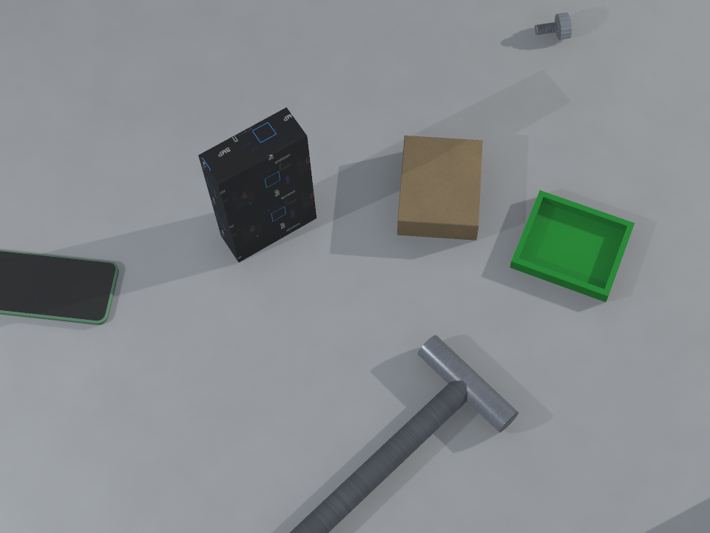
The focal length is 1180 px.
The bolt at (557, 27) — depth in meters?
around 1.3 meters
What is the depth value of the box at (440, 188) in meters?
around 1.2 meters
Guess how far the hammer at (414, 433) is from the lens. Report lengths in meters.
around 1.1 meters
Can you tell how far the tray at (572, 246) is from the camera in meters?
around 1.2 meters
